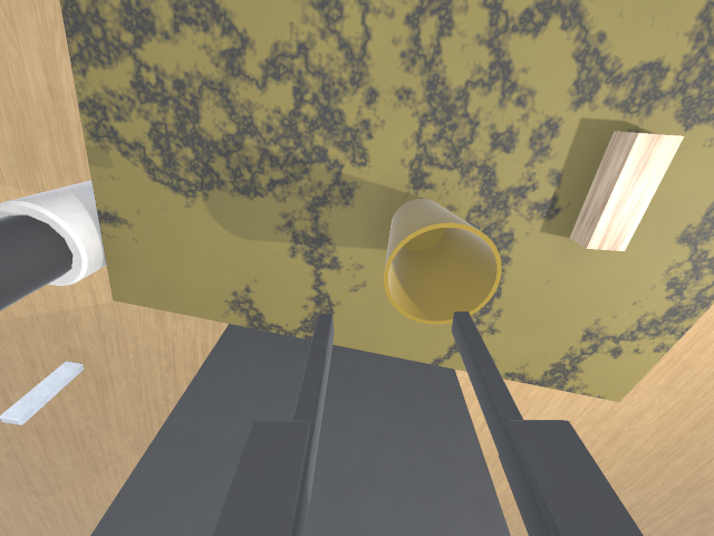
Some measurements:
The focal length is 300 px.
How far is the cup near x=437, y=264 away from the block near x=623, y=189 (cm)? 15.7
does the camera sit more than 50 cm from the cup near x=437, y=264 no
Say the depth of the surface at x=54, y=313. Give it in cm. 116.5
